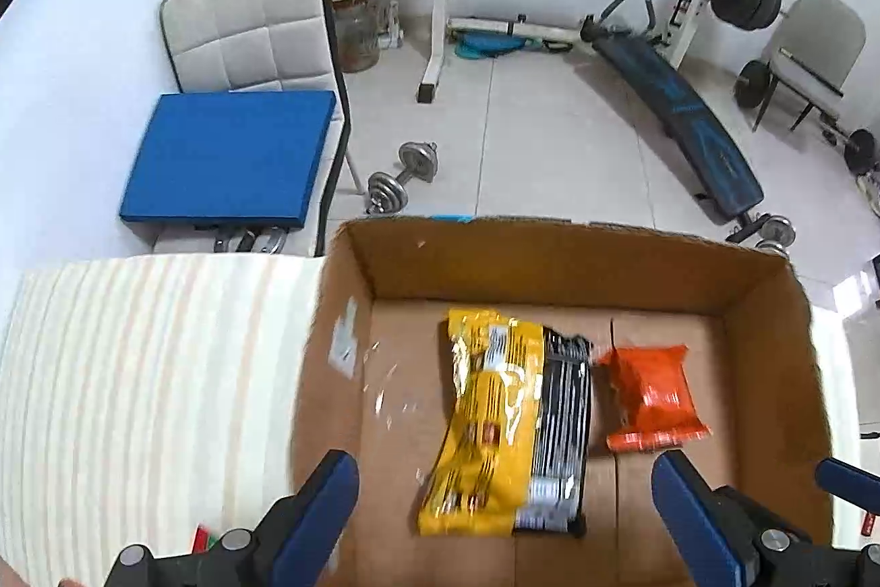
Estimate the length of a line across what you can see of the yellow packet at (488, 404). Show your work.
Physical size ~ 15.8 cm
Edge pixels: (469, 533), (502, 316)
Apparent size = sqrt((502 - 469)**2 + (533 - 316)**2) = 219 px
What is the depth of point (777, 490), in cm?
24.9
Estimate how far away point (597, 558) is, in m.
0.28
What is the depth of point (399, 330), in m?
0.33
